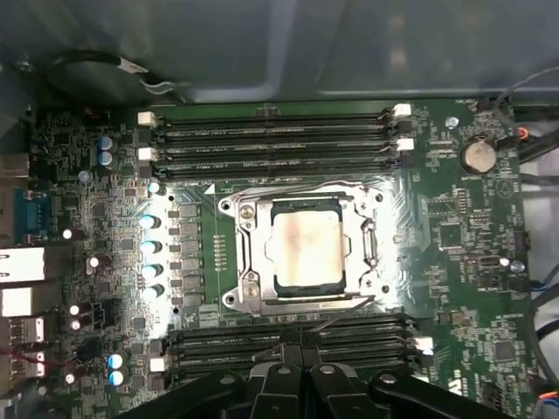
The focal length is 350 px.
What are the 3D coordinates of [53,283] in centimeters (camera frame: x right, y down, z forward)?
(-12.7, 3.9, 19.3)

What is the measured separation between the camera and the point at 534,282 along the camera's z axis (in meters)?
0.210

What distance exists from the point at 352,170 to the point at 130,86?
0.452ft

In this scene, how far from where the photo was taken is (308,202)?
0.692 feet

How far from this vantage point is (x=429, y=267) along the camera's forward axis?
21.9cm

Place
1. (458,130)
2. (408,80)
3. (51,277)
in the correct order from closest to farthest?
(51,277), (408,80), (458,130)

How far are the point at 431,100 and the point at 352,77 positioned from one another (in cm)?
6.6

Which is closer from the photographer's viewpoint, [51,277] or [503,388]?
[51,277]

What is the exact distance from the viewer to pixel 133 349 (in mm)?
203

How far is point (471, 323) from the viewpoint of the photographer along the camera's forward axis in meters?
0.218

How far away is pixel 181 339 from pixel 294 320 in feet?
0.222

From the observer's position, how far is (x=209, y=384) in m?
0.100

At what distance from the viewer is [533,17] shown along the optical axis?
14.6cm

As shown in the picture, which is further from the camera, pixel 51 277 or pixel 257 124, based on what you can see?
pixel 257 124

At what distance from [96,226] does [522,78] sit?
27.2 cm

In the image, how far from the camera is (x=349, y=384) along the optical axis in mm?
105

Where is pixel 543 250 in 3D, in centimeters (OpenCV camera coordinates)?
(18.5, 2.5, 23.9)

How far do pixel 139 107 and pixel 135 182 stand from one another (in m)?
0.047

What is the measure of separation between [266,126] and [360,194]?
0.236 ft

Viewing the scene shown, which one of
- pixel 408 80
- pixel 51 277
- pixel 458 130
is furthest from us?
pixel 458 130

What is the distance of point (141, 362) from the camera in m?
0.202

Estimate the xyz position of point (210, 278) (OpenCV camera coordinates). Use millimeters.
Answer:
(-41, 39, 209)

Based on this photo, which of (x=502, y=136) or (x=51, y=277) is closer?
(x=51, y=277)
